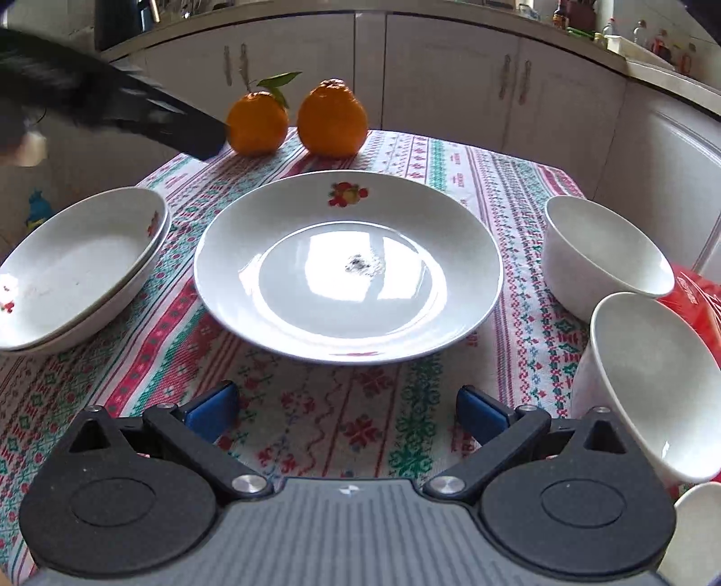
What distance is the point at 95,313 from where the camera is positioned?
0.142m

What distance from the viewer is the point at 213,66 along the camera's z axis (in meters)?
0.802

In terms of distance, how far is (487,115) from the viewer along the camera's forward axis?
0.805 meters

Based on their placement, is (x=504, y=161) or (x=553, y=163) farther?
(x=553, y=163)

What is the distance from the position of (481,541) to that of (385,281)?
176 millimetres

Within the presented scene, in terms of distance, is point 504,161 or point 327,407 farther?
point 504,161

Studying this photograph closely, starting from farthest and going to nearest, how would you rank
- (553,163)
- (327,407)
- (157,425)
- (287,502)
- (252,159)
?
(553,163) → (252,159) → (327,407) → (157,425) → (287,502)

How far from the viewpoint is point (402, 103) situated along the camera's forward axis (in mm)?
839

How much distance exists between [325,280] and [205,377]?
0.095 meters

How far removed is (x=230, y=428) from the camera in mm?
140

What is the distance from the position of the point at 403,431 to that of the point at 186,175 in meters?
0.360

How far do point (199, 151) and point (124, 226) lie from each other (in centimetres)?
18.0

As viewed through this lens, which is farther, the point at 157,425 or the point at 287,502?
the point at 157,425

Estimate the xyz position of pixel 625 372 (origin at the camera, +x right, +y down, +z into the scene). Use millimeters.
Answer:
(156, 35, 139)

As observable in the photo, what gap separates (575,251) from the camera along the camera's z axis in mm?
155

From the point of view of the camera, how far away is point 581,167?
0.823m

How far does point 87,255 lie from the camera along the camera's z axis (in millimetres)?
222

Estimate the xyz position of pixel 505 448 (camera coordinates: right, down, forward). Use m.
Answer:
(0.038, 0.034, 0.070)

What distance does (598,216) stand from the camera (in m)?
0.203

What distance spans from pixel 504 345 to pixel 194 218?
0.860 ft

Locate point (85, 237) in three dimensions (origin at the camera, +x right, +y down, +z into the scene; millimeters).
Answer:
(-235, -64, 226)

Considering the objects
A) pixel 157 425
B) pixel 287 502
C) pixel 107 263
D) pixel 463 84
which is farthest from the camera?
pixel 463 84

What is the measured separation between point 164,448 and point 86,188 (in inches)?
71.24
